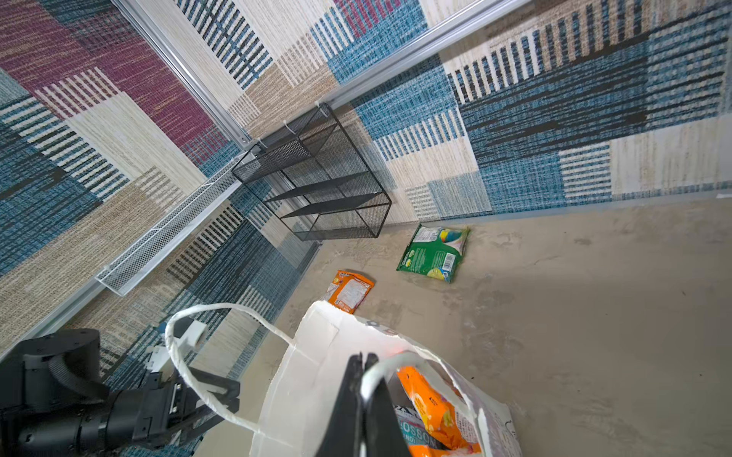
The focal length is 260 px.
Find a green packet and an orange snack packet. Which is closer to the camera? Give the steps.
Green packet: at (433, 253), depth ~ 57.7 cm
Orange snack packet: at (349, 288), depth ~ 66.5 cm
Depths: 57.7 < 66.5
Closer to the camera: green packet
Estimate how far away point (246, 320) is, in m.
0.814
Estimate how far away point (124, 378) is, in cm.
59.8
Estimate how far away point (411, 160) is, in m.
0.638
